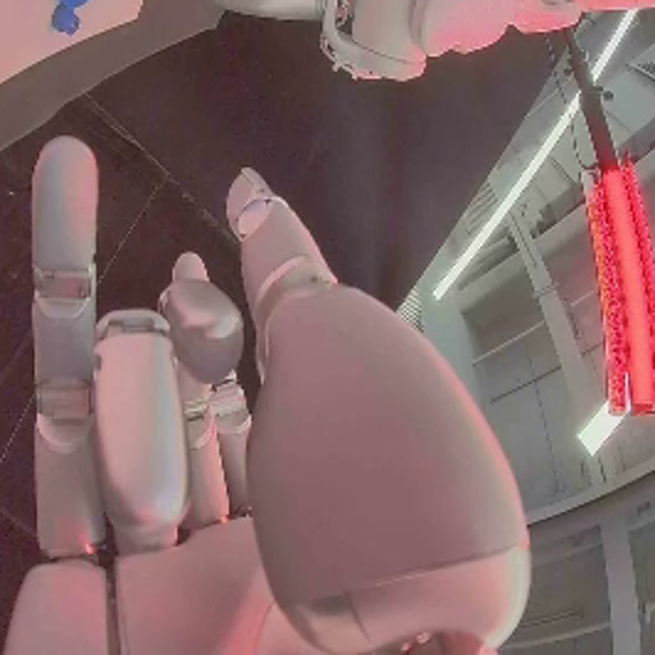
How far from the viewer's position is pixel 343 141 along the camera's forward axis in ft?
3.536

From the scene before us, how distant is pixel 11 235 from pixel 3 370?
0.902ft

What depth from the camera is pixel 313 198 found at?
1154 mm

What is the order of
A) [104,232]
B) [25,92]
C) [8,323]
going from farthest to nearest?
1. [104,232]
2. [8,323]
3. [25,92]

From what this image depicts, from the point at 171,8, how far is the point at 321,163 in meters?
0.746

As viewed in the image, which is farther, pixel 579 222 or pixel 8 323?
pixel 579 222

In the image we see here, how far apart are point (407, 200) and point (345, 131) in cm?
34.9

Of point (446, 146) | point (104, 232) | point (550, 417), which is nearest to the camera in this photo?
point (104, 232)

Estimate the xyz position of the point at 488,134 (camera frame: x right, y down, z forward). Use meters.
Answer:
(0.685, -0.631, 1.214)

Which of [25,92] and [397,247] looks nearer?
[25,92]

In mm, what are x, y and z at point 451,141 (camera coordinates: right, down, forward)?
(501, -577, 1188)

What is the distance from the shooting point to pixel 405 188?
123.5cm

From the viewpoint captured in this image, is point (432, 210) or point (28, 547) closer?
point (28, 547)

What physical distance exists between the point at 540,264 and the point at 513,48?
1656mm

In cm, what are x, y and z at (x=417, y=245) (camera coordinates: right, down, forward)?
(38.7, -27.9, 138.1)

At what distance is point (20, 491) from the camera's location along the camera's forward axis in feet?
1.519

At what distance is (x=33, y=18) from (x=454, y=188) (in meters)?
1.399

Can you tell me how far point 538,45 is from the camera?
1072mm

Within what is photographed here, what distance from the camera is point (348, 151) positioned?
1.100 metres

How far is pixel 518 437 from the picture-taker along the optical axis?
256.8 centimetres

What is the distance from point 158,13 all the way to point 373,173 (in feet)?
2.986

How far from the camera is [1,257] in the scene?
520 mm

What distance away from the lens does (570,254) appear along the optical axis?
255.0 cm
